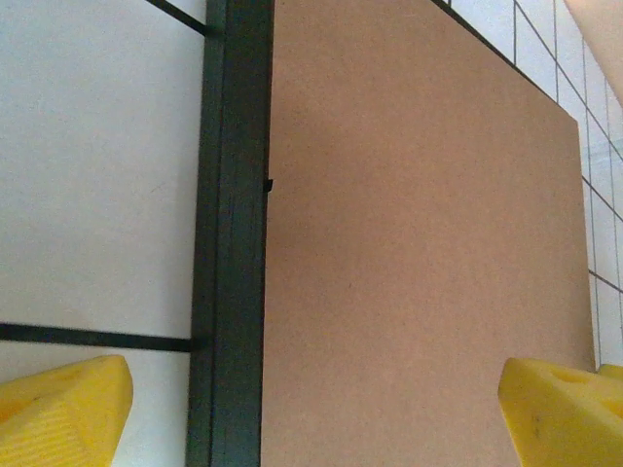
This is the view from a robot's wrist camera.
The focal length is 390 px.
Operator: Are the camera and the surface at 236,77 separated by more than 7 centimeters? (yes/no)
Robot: Yes
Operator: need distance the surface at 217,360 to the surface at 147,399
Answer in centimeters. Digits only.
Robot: 2.1
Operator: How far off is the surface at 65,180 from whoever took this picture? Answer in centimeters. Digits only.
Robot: 9.6
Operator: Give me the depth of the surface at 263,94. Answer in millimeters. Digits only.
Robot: 127
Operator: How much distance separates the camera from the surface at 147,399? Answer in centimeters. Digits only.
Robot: 10.3
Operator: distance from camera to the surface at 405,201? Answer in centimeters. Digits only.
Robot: 18.6
